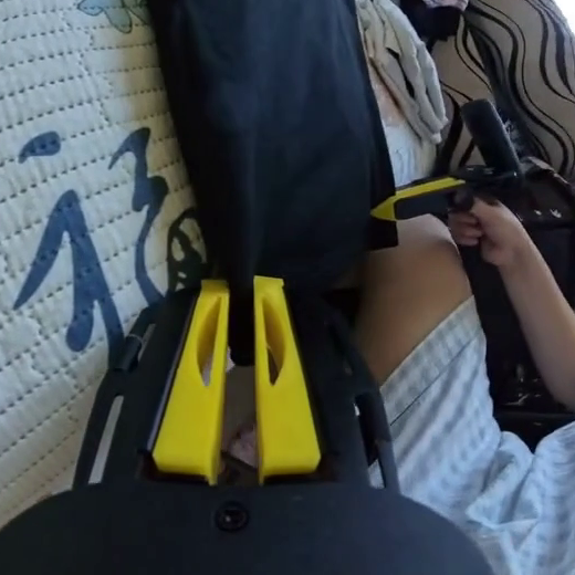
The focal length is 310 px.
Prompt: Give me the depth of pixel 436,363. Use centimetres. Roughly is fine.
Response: 32 cm

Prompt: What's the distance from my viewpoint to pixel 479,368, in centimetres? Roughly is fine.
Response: 33 cm

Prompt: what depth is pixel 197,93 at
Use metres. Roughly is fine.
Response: 0.13 m

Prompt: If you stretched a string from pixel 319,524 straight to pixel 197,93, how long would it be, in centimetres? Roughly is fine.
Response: 17 cm

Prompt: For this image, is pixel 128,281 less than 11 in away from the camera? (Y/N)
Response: Y

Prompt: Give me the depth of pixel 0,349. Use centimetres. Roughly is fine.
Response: 8 cm

